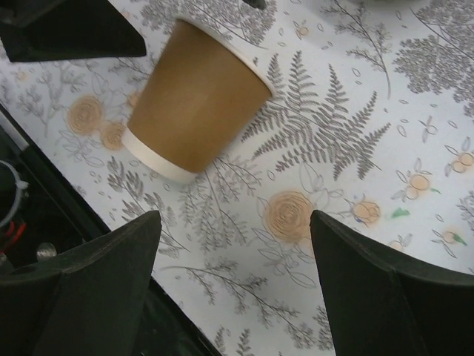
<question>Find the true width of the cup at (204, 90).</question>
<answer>9.2 cm</answer>
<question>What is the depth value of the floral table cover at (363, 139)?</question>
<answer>22.6 cm</answer>
